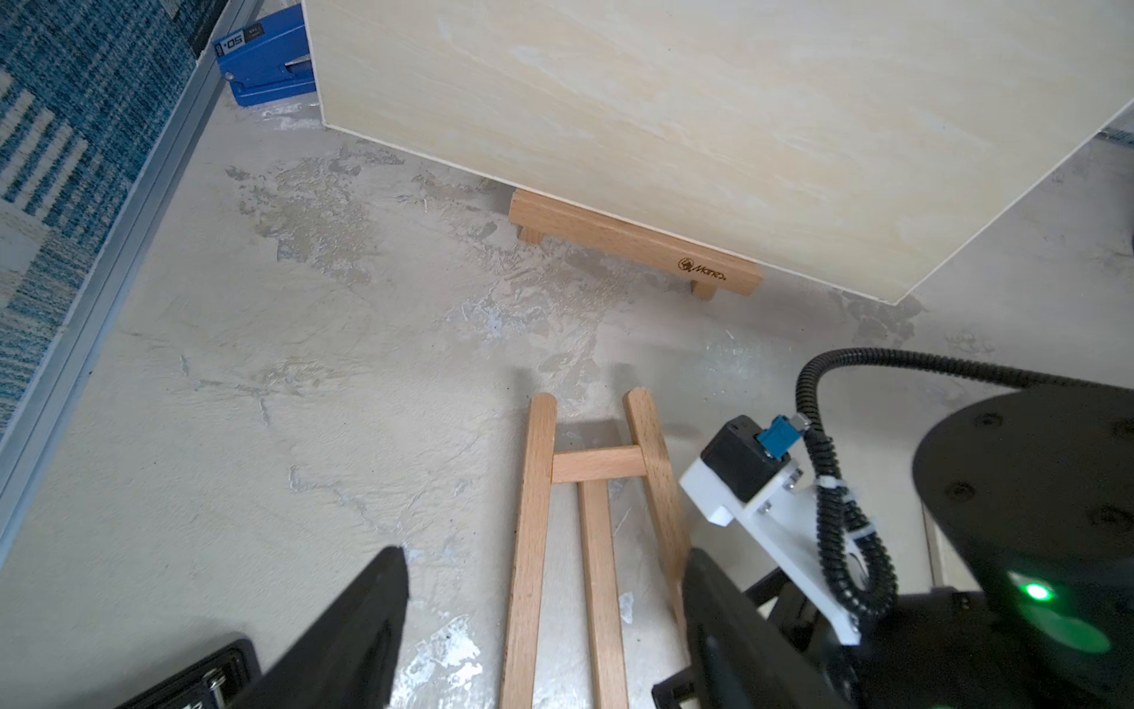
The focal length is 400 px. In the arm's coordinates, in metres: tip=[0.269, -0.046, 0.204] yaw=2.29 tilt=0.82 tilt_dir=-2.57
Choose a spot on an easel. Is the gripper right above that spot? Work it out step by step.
Easel: pixel (530, 553)
Where the gripper would land: (504, 521)
Offset right in the image ≈ 0.015 m
Offset up in the image ≈ -0.016 m
Image right, in the arm's axes = (cos(yaw), sin(yaw)) = (cos(2.29), sin(2.29)) = (-0.659, 0.752)
Image up, in the arm's axes = (-sin(yaw), cos(yaw)) = (-0.752, -0.659)
Move = offset right × image right + offset up × image up = 0.015 × (-0.659, 0.752) + (-0.016) × (-0.752, -0.659) = (0.002, 0.022) m
Goal = tip + move = (0.269, -0.046) + (0.002, 0.022) = (0.271, -0.024) m
Length of the move = √(0.002² + 0.022²) = 0.022 m
Lined up (within 0.02 m)? 0.022 ≥ 0.02, so no
